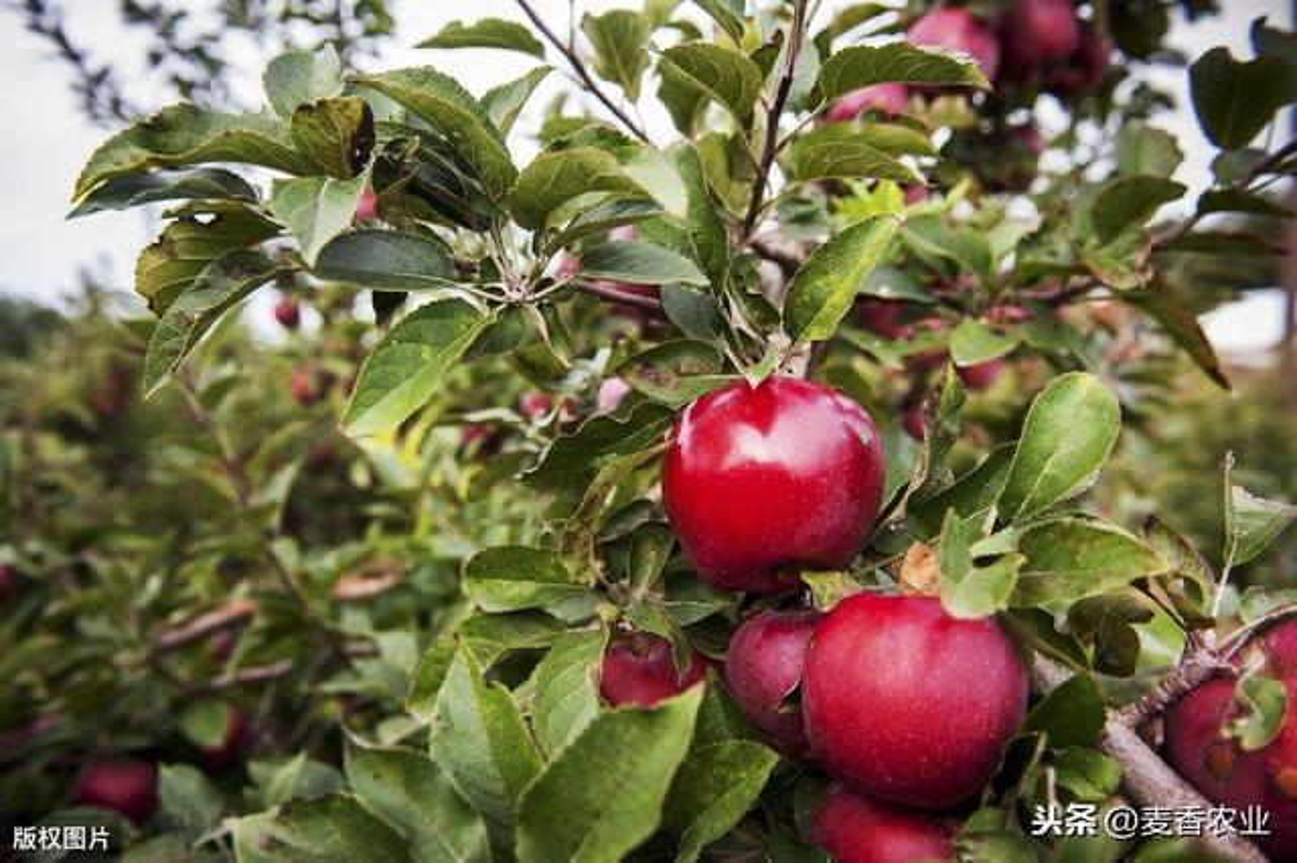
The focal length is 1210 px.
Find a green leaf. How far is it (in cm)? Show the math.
Pixel: (193, 144)
Opposite edges: (90, 159), (288, 136)
Span in pixels = sqrt((288 - 90)^2 + (159 - 136)^2) = 199 px
True span ≈ 6.8 cm
Depth = focal length * true span / span in pixels = 1210 * 6.8 / 199 = 41.3 cm
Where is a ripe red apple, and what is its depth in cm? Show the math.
Pixel: (773, 483)
Opposite edges: (675, 529), (876, 430)
Span in pixels = sqrt((876 - 675)^2 + (529 - 430)^2) = 224 px
True span ≈ 7.8 cm
Depth = focal length * true span / span in pixels = 1210 * 7.8 / 224 = 42.1 cm
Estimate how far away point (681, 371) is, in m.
0.468
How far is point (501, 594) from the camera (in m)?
0.469
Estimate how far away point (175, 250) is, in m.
0.430
